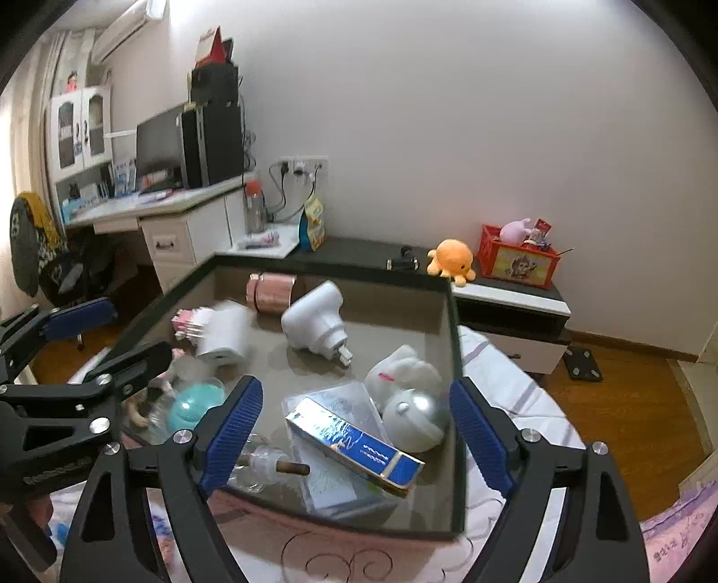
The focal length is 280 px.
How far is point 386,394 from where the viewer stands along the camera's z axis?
0.174 m

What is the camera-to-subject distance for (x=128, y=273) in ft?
5.602

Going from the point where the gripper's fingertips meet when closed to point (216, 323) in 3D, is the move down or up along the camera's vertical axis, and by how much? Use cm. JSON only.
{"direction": "up", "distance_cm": 2.2}

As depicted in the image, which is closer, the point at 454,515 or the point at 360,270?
the point at 454,515

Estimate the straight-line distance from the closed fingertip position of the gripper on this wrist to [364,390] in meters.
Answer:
0.058

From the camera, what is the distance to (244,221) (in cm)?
120.4

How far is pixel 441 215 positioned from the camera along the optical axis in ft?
3.737

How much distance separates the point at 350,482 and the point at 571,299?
159.2cm

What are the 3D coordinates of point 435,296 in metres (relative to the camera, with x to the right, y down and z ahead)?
(0.084, -0.011, 0.274)

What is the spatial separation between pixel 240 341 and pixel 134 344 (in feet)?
0.352

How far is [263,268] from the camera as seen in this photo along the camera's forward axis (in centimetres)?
30.3

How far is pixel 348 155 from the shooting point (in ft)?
3.552

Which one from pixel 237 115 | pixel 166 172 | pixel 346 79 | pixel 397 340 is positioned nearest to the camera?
pixel 397 340

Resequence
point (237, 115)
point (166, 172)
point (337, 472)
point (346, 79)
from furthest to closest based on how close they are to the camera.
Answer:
point (166, 172) → point (237, 115) → point (346, 79) → point (337, 472)

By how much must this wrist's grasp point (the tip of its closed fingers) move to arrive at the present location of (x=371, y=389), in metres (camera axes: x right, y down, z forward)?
(0.011, 0.019, 0.053)

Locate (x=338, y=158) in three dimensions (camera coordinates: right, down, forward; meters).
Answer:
(-0.064, -0.659, 1.100)

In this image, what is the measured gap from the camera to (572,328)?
125.1cm

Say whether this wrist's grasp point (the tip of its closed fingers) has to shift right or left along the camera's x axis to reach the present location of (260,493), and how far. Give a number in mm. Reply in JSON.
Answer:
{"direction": "left", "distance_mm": 60}

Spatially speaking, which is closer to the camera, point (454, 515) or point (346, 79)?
point (454, 515)

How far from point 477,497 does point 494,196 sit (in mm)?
1200

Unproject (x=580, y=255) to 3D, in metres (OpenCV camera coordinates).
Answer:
(1.145, -0.263, 1.032)

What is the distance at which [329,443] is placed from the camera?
0.134 meters

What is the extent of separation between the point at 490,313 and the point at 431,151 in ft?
2.303

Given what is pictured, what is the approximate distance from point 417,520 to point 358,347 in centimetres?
16.5

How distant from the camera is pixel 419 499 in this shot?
0.463ft

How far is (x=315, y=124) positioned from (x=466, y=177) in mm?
695
